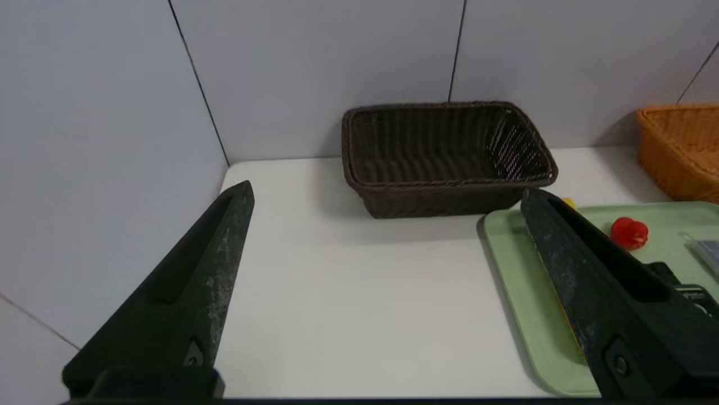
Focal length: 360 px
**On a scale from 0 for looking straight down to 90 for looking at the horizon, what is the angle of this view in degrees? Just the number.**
44

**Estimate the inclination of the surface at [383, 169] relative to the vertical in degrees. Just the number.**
86

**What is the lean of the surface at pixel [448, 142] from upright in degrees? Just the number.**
8

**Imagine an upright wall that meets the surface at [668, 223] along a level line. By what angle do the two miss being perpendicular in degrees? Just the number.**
2

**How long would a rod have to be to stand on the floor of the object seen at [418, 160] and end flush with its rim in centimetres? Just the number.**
9.1

